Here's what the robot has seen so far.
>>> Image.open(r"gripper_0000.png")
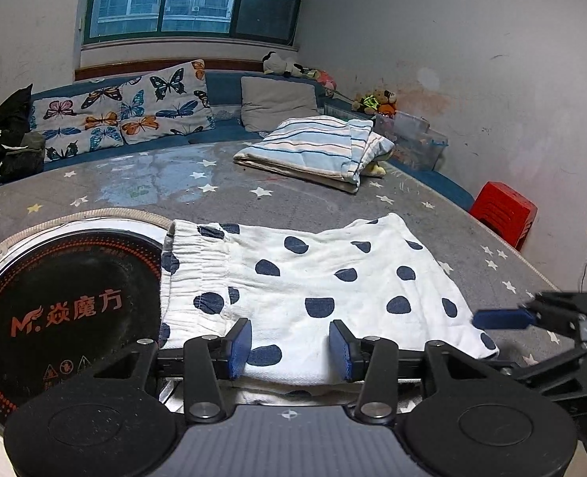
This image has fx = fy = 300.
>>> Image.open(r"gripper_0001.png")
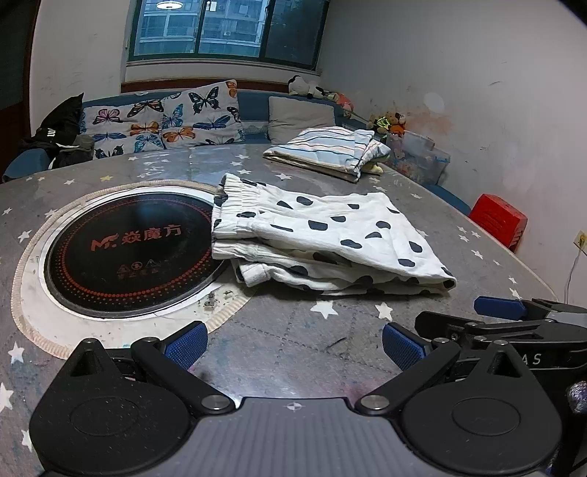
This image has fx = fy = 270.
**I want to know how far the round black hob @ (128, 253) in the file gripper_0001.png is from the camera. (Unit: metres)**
0.249 m

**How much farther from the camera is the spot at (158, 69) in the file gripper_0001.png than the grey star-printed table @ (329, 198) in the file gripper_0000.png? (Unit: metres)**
1.369 m

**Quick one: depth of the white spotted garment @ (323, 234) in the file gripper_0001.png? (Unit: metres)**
0.248 m

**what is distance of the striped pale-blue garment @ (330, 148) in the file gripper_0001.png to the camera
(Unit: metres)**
0.521 m

